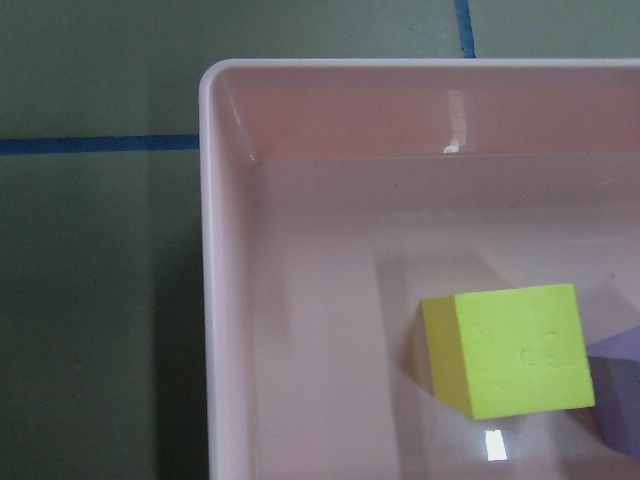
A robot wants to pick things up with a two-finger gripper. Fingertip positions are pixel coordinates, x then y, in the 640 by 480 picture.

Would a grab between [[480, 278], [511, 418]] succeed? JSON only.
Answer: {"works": true}

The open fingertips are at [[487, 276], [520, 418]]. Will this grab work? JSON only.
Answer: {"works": true}

